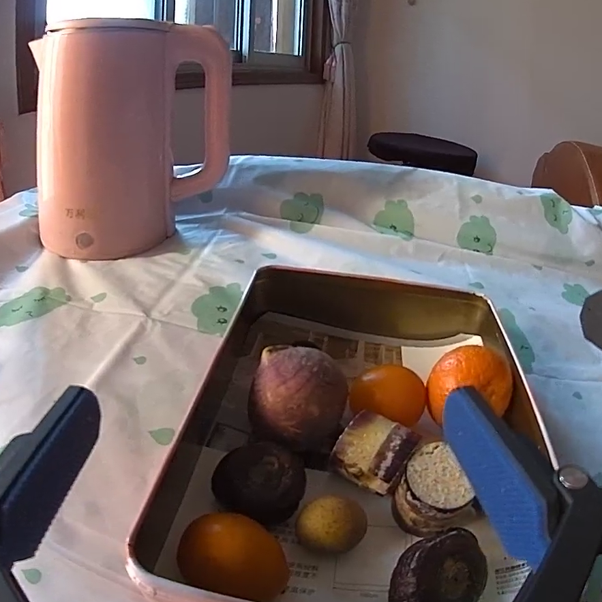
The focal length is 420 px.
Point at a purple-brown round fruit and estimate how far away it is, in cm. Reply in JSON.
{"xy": [298, 387], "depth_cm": 16.7}
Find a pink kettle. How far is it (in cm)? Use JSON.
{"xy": [109, 190], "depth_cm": 33.8}
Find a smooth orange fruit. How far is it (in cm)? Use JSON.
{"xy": [480, 369], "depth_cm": 17.7}
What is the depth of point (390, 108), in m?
2.391
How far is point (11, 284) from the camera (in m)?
0.309
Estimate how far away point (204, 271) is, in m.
0.339
